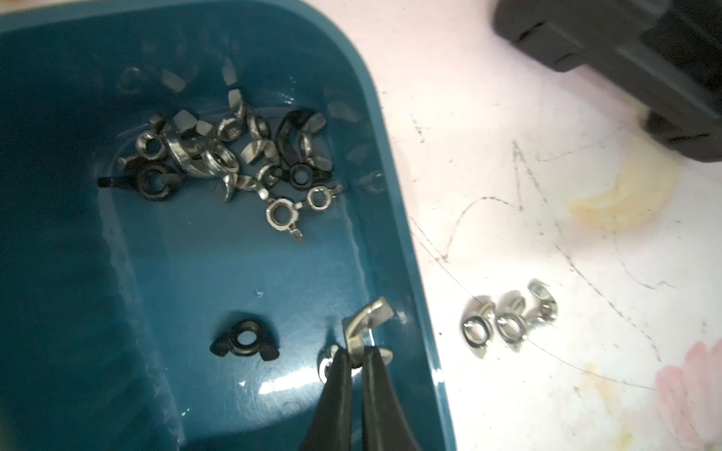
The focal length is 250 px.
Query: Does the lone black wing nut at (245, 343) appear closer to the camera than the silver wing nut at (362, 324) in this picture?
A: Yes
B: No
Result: B
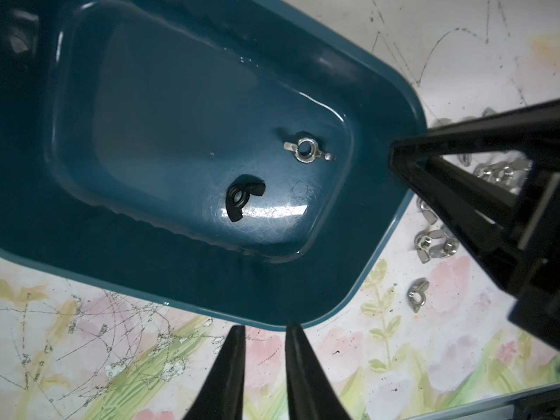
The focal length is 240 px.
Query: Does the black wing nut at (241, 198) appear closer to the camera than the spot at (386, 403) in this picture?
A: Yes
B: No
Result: A
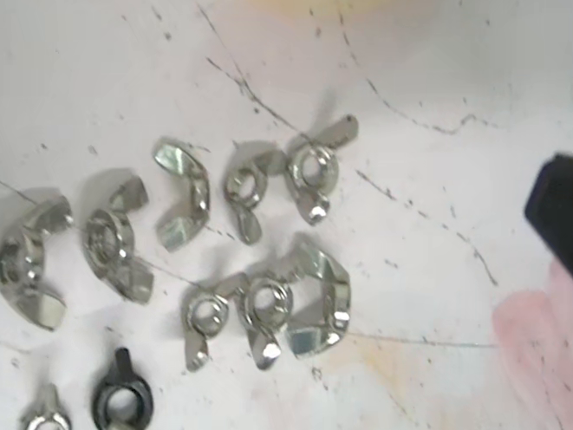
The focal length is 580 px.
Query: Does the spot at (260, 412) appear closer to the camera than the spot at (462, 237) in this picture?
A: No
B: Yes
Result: B
